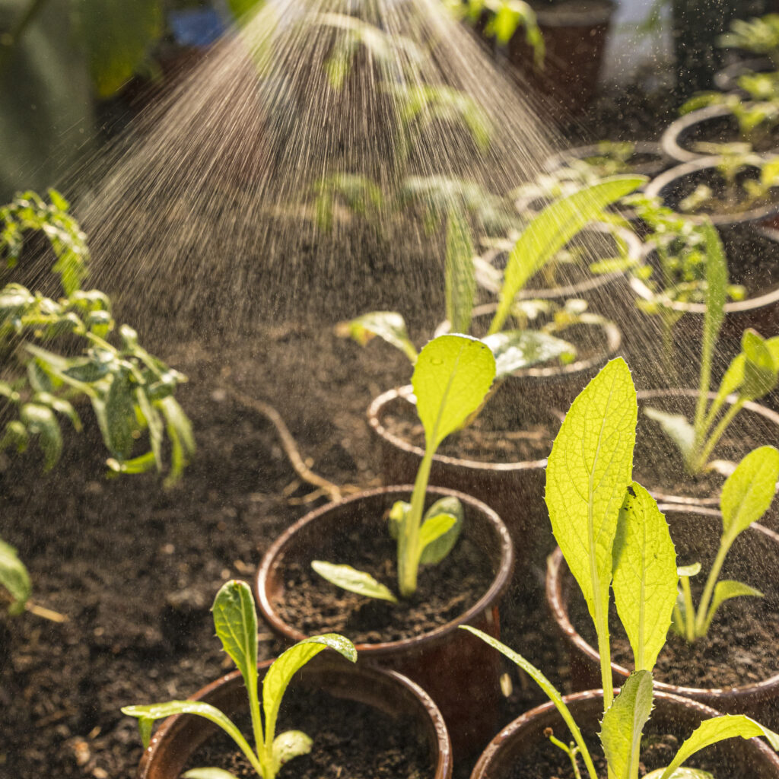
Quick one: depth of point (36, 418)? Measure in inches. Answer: 17.6 inches.
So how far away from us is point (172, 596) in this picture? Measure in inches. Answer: 21.3 inches.
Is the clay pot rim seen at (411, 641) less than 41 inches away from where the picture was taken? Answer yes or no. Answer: Yes.
